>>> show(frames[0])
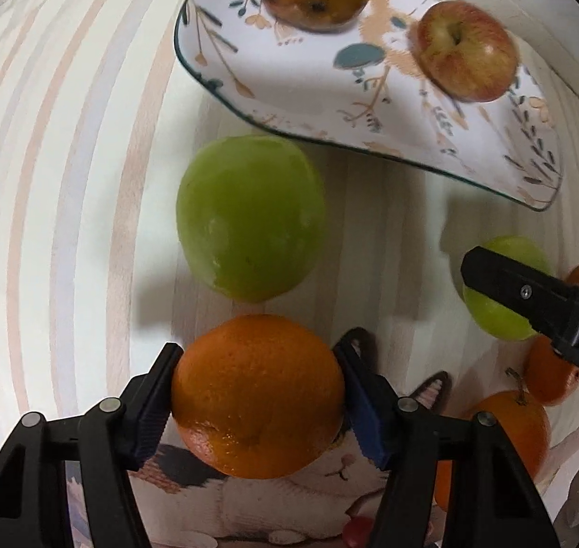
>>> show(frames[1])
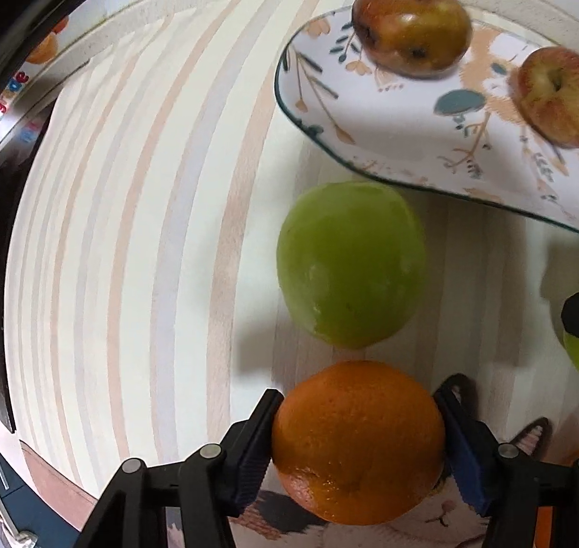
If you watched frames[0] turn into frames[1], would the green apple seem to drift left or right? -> right
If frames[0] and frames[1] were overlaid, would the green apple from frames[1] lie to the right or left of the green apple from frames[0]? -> right
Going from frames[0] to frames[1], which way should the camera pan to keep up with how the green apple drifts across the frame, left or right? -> right
